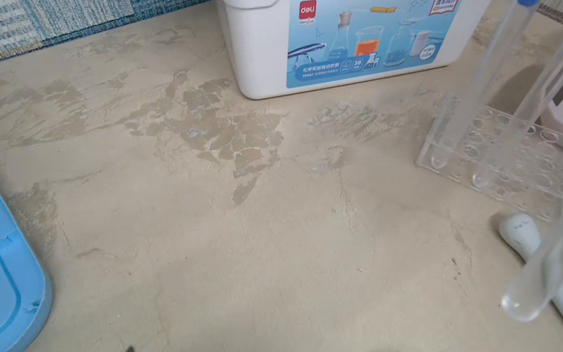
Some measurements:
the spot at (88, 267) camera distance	10.0 inches
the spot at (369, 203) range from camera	11.5 inches
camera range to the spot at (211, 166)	12.4 inches
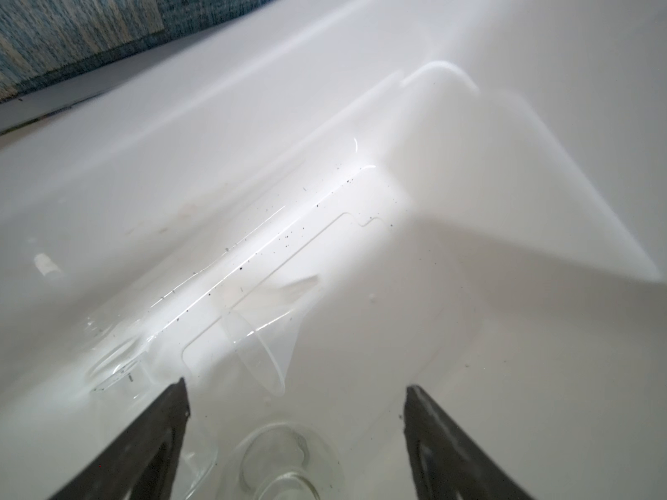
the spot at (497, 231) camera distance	8.8 inches
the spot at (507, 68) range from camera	6.2 inches
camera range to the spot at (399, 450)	9.4 inches
